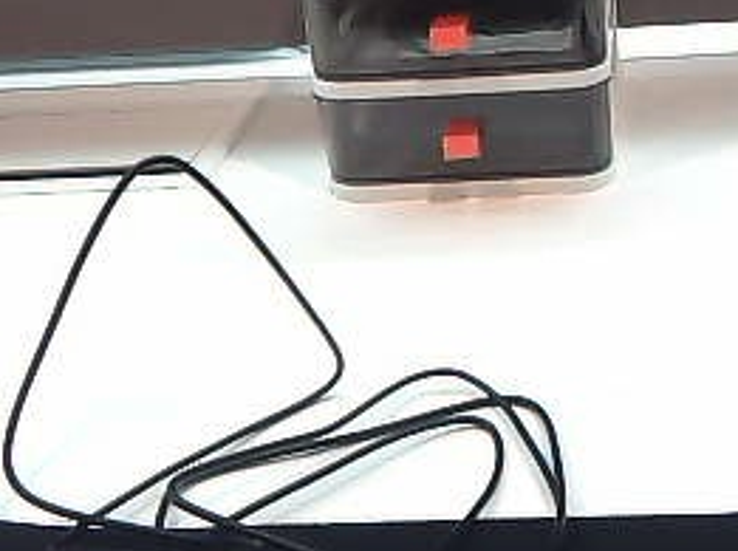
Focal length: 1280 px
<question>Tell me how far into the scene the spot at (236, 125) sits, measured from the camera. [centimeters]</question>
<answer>69.1 centimeters</answer>
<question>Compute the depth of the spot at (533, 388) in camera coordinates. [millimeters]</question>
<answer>431 millimeters</answer>
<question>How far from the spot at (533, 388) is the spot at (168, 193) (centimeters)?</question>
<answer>25.3 centimeters</answer>
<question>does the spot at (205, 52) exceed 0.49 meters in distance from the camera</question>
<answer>Yes</answer>
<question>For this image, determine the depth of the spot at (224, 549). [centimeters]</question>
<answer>37.4 centimeters</answer>
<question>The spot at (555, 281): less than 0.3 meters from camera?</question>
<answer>No</answer>
